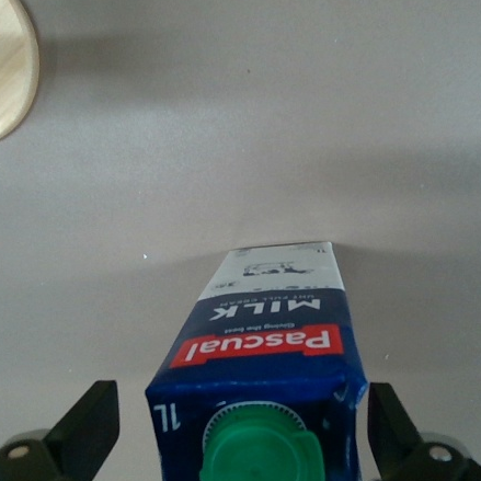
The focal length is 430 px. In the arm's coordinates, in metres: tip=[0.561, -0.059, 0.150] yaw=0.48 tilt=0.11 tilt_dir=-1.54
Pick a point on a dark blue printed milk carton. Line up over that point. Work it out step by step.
Dark blue printed milk carton: at (255, 392)
Where the gripper would land: (243, 407)
Gap right in the picture ~ 0.008 m
Gap up in the picture ~ 0.027 m
Picture right, in the arm's axes = (cos(yaw), sin(yaw)) = (cos(0.48), sin(0.48)) = (0.887, 0.462)
Picture up, in the arm's axes = (-sin(yaw), cos(yaw)) = (-0.462, 0.887)
Move = gap right * picture right + gap up * picture up = 0.008 * (0.887, 0.462) + 0.027 * (-0.462, 0.887) = (-0.005, 0.028) m
New position = tip + move = (0.561, -0.059) + (-0.005, 0.028) = (0.556, -0.031) m
Length of the move = sqrt((-0.005)**2 + 0.028**2) = 0.028 m
Lined up already (within 0.02 m)? 0.028 >= 0.02, so no
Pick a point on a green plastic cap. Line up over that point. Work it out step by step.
Green plastic cap: at (262, 460)
Where the gripper would land: (243, 407)
Gap right in the picture ~ 0.010 m
Gap up in the picture ~ 0.011 m, after correcting for the viewing angle (in raw pixels, the point is below the landing spot)
Picture right, in the arm's axes = (cos(yaw), sin(yaw)) = (cos(0.48), sin(0.48)) = (0.887, 0.462)
Picture up, in the arm's axes = (-sin(yaw), cos(yaw)) = (-0.462, 0.887)
Move = gap right * picture right + gap up * picture up = 0.010 * (0.887, 0.462) + 0.011 * (-0.462, 0.887) = (0.004, 0.014) m
New position = tip + move = (0.561, -0.059) + (0.004, 0.014) = (0.565, -0.045) m
Length of the move = sqrt(0.004**2 + 0.014**2) = 0.015 m
Lined up already (within 0.02 m)? 0.015 < 0.02, so yes
